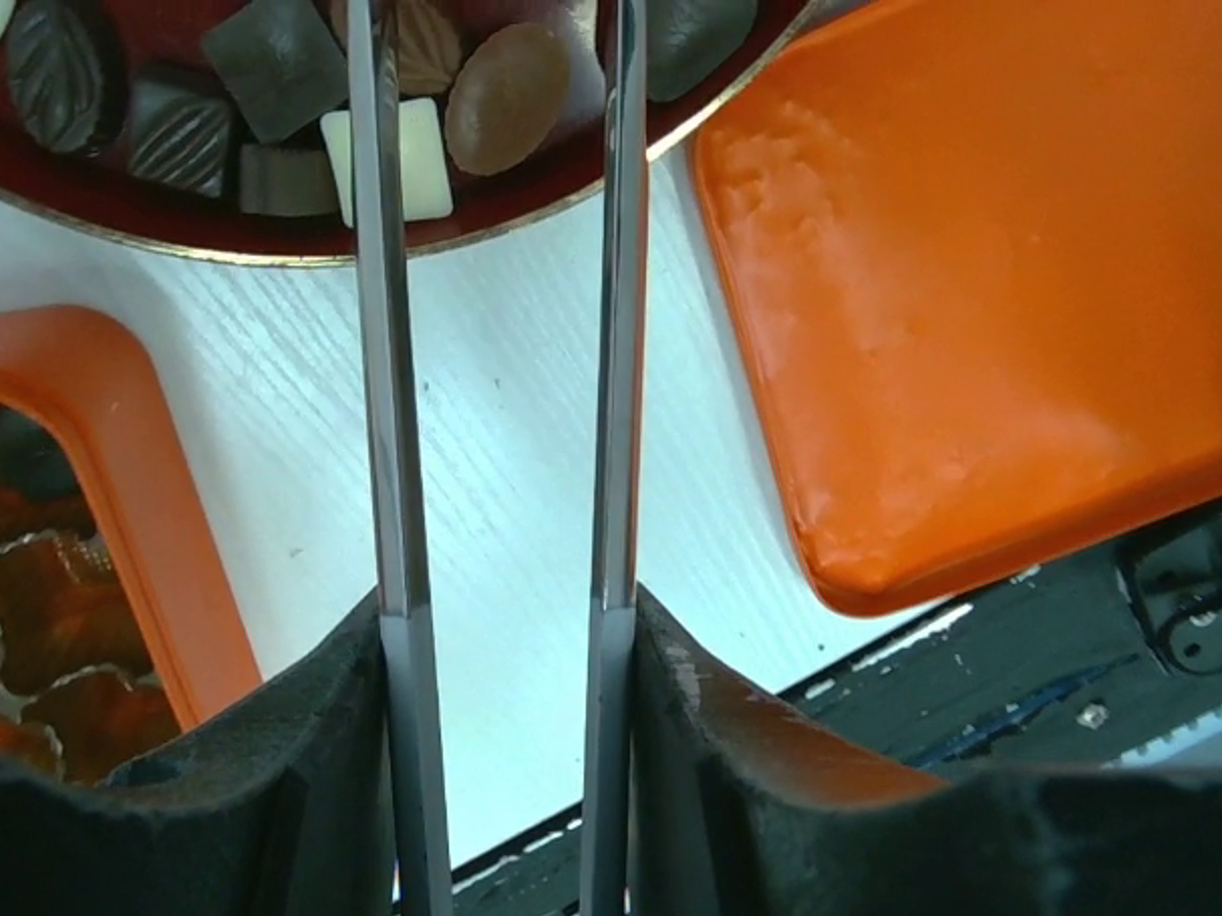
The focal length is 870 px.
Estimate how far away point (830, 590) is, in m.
0.30
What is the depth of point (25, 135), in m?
0.20
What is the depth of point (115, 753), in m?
0.27
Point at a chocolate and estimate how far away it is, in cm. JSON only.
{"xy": [61, 39], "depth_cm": 19.3}
